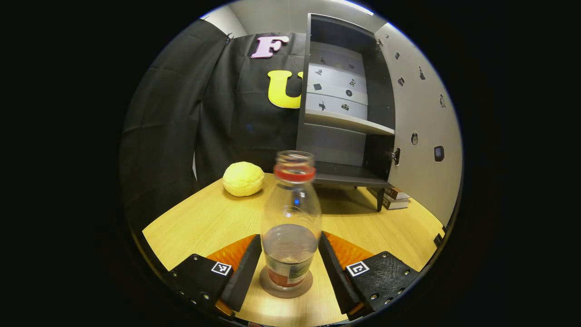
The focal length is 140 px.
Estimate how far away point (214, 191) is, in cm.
51.1
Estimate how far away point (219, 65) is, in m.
0.78
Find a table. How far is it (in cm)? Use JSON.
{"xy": [204, 227], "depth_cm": 29.1}
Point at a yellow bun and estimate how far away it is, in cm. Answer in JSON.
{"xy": [243, 179], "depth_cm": 47.2}
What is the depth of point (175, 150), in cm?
80.0
